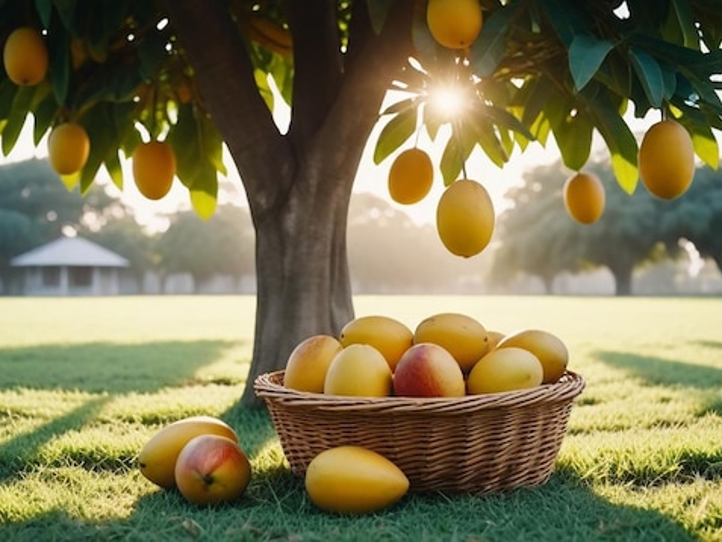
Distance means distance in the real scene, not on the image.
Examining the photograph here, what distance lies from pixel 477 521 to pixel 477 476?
0.84 ft

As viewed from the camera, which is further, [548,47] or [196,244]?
[196,244]

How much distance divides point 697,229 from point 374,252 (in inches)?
833

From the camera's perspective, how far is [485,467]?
2.11 meters

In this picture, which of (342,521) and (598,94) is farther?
(598,94)

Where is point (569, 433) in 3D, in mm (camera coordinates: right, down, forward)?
(918, 715, 3160)

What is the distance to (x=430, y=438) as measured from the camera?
2.03 meters

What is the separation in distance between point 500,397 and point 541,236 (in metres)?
35.0

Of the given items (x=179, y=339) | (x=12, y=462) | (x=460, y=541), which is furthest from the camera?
(x=179, y=339)

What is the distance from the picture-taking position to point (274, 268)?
3.49 m

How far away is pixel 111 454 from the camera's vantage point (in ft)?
8.60

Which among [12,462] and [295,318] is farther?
[295,318]

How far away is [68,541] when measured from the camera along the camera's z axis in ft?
5.63

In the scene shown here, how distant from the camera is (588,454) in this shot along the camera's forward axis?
8.41 ft

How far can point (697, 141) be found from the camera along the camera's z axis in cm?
254

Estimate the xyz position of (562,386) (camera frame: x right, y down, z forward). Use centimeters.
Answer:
(60, 35, 214)

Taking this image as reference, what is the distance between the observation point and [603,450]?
2628 millimetres

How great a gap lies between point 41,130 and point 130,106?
1.47 feet

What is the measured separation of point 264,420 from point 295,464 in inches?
42.5

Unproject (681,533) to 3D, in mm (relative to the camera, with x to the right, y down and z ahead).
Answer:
(779, 638, 1750)

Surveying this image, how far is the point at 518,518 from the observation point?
189cm

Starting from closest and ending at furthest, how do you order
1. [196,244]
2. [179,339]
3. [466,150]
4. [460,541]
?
1. [460,541]
2. [466,150]
3. [179,339]
4. [196,244]

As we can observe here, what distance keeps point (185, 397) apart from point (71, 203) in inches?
1828
